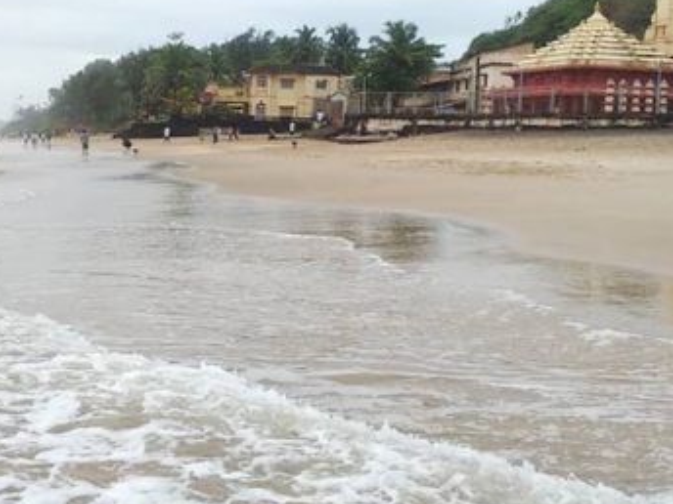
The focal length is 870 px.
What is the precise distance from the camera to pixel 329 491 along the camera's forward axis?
4074mm

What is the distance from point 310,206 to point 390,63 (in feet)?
133

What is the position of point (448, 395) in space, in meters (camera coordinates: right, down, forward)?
(0.67, 0.86, 5.49)

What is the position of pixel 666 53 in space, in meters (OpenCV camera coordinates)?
(16.42, -10.06, 45.04)

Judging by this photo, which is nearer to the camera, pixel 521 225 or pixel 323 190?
pixel 521 225

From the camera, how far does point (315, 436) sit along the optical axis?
473cm

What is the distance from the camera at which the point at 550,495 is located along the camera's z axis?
409 cm

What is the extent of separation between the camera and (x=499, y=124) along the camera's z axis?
38975mm

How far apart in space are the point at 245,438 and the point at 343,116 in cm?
4595

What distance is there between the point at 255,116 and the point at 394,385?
206 ft

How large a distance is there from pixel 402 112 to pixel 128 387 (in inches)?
1574

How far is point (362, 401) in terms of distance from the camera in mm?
5366

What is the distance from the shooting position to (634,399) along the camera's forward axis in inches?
216

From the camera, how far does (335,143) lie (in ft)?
144

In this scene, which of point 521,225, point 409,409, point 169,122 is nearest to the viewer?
point 409,409

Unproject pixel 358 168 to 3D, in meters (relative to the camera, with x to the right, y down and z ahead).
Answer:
(0.67, -2.58, 26.85)

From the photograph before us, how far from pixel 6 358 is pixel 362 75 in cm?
5327

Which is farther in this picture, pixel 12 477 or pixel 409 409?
pixel 409 409

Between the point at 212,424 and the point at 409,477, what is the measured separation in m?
1.20

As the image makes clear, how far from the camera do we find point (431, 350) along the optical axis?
6528mm

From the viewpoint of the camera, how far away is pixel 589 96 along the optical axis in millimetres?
39083

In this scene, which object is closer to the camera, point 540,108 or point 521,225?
point 521,225

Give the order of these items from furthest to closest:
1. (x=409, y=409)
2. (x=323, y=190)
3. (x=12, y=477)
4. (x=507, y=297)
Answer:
(x=323, y=190) → (x=507, y=297) → (x=409, y=409) → (x=12, y=477)
